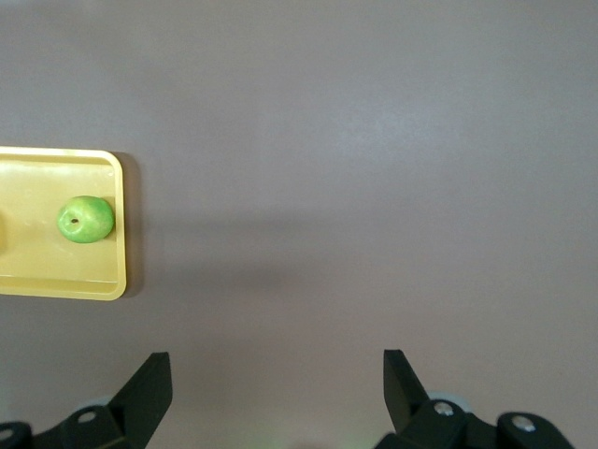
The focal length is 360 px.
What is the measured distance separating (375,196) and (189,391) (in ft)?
1.663

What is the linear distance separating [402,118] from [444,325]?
366 mm

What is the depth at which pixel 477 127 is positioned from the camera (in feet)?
1.905

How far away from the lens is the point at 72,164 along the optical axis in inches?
24.74

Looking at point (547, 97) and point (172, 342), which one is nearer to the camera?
point (547, 97)

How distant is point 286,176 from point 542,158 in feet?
1.373

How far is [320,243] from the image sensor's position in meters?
0.628

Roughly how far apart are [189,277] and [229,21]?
1.442 feet

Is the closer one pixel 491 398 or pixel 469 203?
pixel 469 203

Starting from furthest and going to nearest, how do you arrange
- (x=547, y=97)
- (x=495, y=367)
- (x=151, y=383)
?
1. (x=495, y=367)
2. (x=547, y=97)
3. (x=151, y=383)

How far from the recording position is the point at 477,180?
1.947ft

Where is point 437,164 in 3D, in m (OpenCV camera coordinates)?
(0.225, -0.102, 0.594)

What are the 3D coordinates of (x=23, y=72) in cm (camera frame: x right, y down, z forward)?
(-47.8, -26.4, 61.7)

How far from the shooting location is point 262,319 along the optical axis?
65.8 cm

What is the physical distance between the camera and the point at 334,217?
0.620 m

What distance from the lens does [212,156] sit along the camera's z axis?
0.618 metres

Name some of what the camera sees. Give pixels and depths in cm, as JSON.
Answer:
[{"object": "tray", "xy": [56, 285], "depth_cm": 64.8}]

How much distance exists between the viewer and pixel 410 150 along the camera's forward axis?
0.594m
